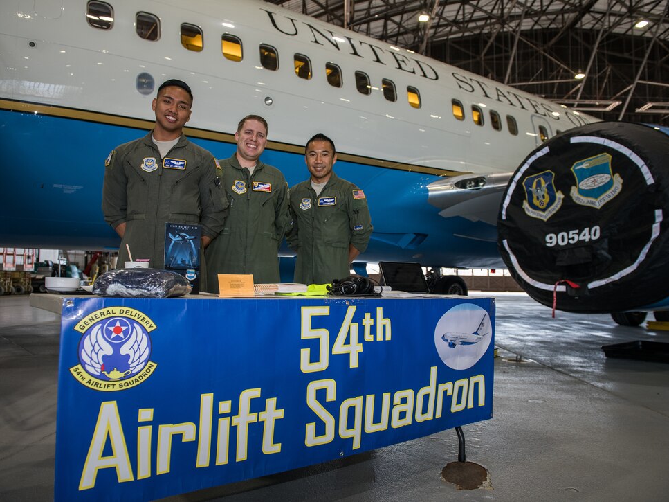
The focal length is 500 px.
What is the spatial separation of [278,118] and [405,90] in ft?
6.12

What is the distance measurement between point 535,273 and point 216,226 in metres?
1.98

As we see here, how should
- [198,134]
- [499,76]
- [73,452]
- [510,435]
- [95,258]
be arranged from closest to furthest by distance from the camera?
[73,452]
[510,435]
[198,134]
[95,258]
[499,76]

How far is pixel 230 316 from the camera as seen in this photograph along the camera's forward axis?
1534 millimetres

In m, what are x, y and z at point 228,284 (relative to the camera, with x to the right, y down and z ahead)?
(-0.37, 0.12, 1.74)

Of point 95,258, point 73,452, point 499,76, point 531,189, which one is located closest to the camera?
point 73,452

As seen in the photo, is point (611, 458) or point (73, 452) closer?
point (73, 452)

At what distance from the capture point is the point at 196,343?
4.81ft

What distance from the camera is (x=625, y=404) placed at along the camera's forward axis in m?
3.10

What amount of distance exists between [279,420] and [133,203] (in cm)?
145

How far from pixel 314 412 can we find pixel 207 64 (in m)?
3.59

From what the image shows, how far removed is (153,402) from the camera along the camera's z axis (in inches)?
54.6

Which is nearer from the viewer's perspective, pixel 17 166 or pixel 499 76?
pixel 17 166

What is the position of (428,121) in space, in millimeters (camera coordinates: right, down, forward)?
(1136, -1564, 6021)

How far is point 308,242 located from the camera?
137 inches

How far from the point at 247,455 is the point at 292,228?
2.26 meters

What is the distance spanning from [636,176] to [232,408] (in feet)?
8.25

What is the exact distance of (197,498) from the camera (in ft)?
5.70

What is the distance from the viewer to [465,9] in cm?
2297

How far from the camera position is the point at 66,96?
3715 millimetres

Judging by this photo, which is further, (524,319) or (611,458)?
(524,319)

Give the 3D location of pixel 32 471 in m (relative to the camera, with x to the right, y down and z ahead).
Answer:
(-1.18, 0.85, 1.92)

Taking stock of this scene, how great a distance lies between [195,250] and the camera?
1961 millimetres
